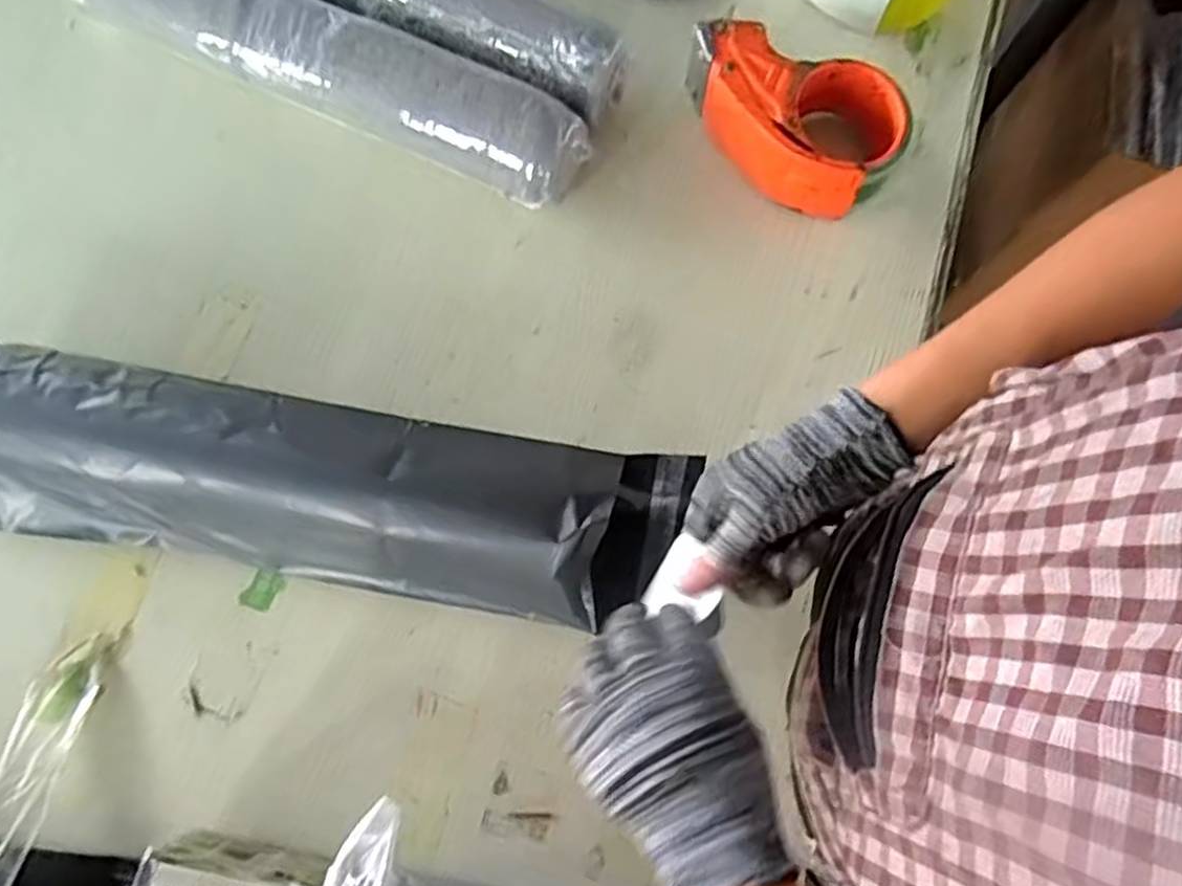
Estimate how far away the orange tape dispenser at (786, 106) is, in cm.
53.1
